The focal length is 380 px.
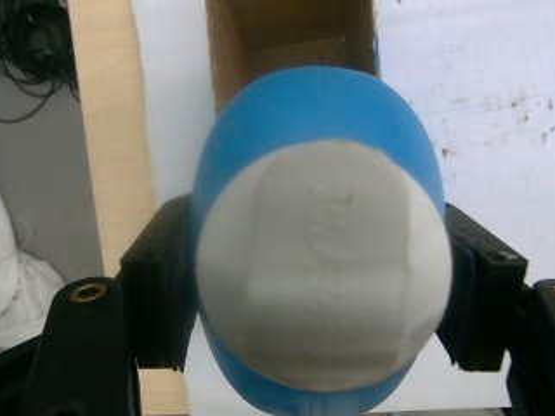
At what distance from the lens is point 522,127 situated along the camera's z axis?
361 millimetres

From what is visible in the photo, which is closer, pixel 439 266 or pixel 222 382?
pixel 439 266

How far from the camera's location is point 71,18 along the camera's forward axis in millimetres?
439

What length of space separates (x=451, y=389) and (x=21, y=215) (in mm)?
1293

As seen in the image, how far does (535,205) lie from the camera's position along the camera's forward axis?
36.2 centimetres

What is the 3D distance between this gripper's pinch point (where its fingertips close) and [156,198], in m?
0.335

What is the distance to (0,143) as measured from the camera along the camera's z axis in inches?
46.84

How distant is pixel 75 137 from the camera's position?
1146 mm

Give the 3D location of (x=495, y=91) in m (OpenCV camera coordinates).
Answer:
(0.208, -0.112, 0.363)

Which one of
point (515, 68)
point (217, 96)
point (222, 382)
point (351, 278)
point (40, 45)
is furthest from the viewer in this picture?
point (40, 45)

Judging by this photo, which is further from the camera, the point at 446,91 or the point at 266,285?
the point at 446,91

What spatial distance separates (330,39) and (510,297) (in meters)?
0.355

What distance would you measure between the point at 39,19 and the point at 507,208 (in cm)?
135.2

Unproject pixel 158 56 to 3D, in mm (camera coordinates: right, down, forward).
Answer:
(-131, -167, 411)

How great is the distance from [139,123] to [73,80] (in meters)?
0.899

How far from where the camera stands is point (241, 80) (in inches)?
12.34

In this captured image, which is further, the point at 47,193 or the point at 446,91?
the point at 47,193

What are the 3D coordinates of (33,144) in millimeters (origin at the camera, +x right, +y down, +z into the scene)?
(-773, -201, 1170)

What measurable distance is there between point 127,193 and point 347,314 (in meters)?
0.413

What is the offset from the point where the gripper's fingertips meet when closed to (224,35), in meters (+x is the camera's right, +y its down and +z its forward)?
(-0.044, -0.129, 0.149)

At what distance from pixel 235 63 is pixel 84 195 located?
40.82 inches

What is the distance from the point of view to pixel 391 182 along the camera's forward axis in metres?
0.065

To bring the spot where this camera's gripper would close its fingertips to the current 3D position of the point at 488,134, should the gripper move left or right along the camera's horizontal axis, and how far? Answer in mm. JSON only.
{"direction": "right", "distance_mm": 196}

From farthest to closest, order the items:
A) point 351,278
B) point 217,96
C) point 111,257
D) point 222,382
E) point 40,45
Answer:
point 40,45
point 111,257
point 222,382
point 217,96
point 351,278

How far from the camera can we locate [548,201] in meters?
0.361

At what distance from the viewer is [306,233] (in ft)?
0.210

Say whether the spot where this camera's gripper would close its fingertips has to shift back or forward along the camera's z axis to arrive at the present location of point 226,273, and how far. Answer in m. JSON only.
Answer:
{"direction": "back", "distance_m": 0.048}
